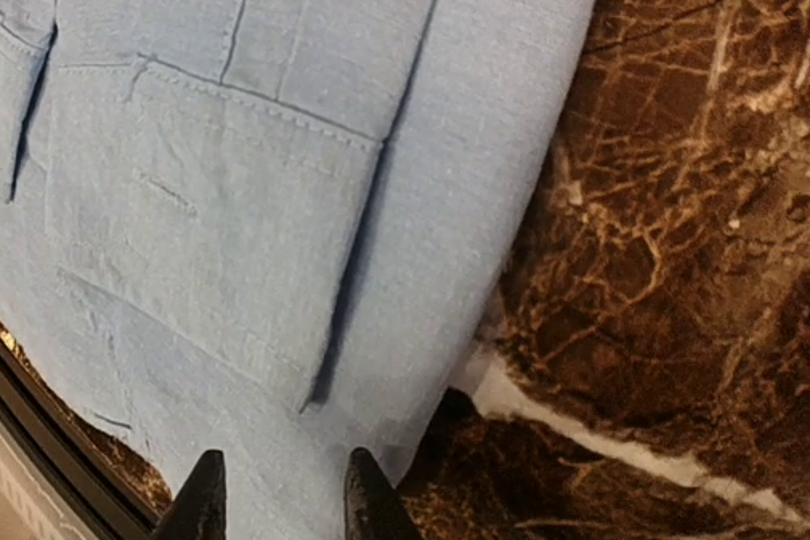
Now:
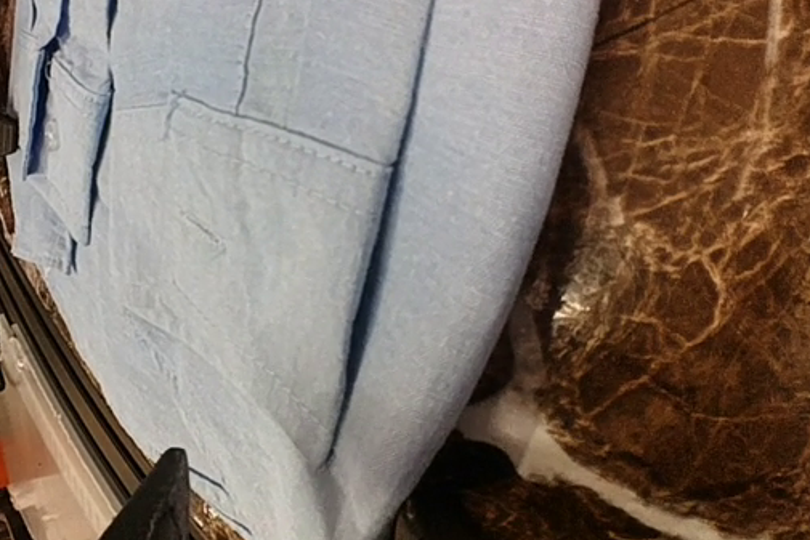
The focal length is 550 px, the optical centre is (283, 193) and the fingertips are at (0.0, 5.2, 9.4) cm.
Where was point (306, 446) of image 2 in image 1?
[286, 393]
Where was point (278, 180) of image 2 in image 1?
[266, 149]
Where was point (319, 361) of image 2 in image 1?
[306, 315]
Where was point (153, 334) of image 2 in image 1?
[90, 294]
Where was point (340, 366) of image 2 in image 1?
[328, 319]
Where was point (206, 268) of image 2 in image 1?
[170, 230]
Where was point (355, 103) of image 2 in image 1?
[352, 84]
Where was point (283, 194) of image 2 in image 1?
[271, 162]
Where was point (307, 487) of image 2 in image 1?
[283, 430]
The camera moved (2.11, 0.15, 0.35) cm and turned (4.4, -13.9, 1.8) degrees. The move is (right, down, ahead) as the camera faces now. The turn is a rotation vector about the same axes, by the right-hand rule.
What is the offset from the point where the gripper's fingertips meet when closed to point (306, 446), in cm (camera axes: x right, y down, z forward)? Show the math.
Match in image 1: (286, 393)
Lens distortion: large, but it has little effect on this depth
Without the rotation = (286, 393) rotated by (-4.4, 13.9, -1.8) degrees = (432, 448)
Shift in x = 432 - 306 = 126 px
Pixels from centre = 432 - 283 = 149 px
Depth = (focal length * move right - pixels from centre * move ahead) / shift = (550 * 2.11 - 149 * 0.35) / 126 = (1160.5 - 52.15) / 126 = 1108.35 / 126 = 8.8 cm
Right of the camera ≈ 0.4 cm
Down from the camera ≈ 4.4 cm
From the fingertips = (right, down, depth) - fingertips = (0.4, 4.4, 8.8) - (0.0, 5.2, 9.4) = (0.4, -0.8, -0.6) cm
Between the fingers? yes
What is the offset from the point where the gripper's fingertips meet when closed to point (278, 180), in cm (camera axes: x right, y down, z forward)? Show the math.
Match in image 1: (266, 149)
Lens distortion: small
Without the rotation = (266, 149) rotated by (-4.4, 13.9, -1.8) degrees = (400, 189)
Shift in x = 400 - 278 = 122 px
Pixels from centre = 400 - 283 = 117 px
Depth = (focal length * move right - pixels from centre * move ahead) / shift = (550 * 2.11 - 117 * 0.35) / 122 = (1160.5 - 40.95) / 122 = 1119.55 / 122 = 9.2 cm
Right of the camera = (x - centre x) * depth / focal length = (278 - 283) * 9.2 / 550 = -0.1 cm
Down from the camera = (y - centre y) * depth / focal length = (180 - 193) * 9.2 / 550 = -0.2 cm
From the fingertips = (right, down, depth) - fingertips = (-0.1, -0.2, 9.2) - (0.0, 5.2, 9.4) = (-0.1, -5.4, -0.2) cm
Between the fingers? no
